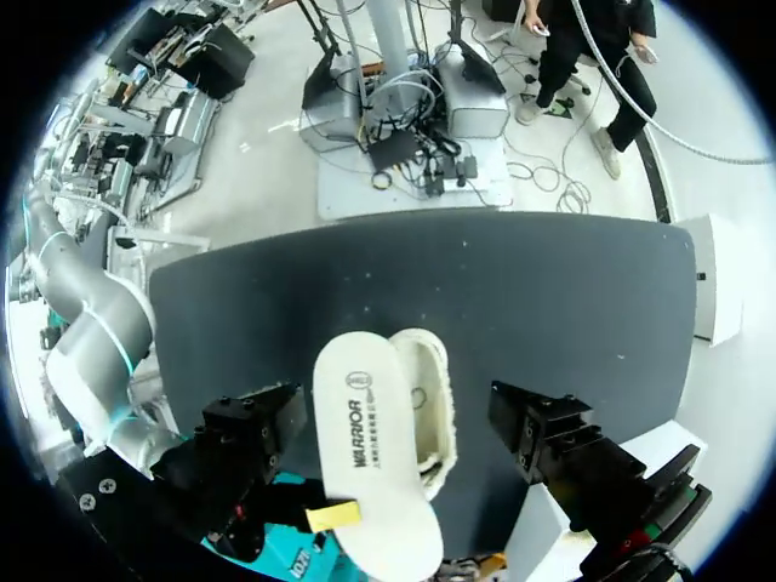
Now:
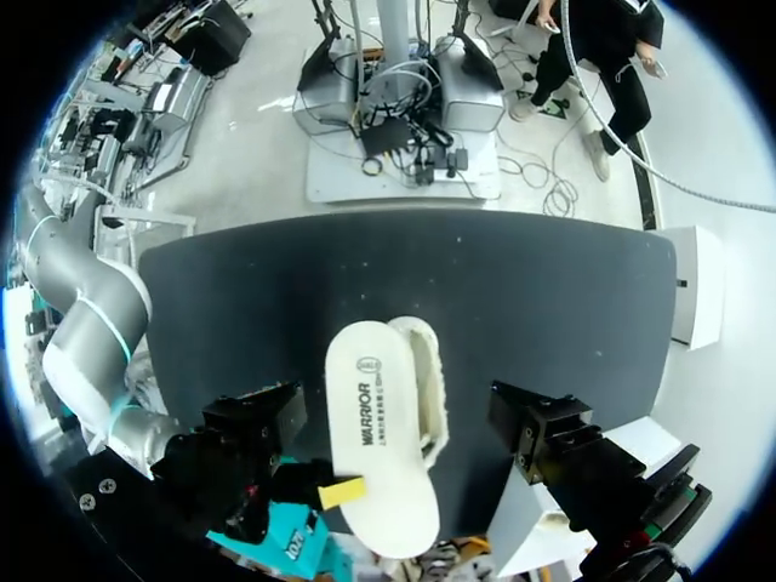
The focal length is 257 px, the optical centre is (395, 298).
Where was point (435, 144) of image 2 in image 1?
[444, 154]
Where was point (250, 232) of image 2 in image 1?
[253, 247]
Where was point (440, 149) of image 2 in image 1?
[449, 159]
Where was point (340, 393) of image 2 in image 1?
[329, 410]
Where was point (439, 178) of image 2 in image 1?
[449, 188]
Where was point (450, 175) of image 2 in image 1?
[460, 184]
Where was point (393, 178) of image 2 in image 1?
[403, 191]
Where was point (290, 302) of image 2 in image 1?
[293, 317]
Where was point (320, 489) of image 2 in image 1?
[309, 512]
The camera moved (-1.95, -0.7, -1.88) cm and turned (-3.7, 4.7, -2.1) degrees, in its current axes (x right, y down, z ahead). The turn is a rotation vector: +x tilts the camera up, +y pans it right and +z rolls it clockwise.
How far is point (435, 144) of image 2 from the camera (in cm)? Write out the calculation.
Same point in image 1: (444, 154)
Lens distortion: too large to triangulate
Depth by eye ≈ 87.9 cm
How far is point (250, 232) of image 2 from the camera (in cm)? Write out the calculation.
Same point in image 1: (253, 247)
Lens distortion: too large to triangulate
Depth by eye ≈ 33.4 cm
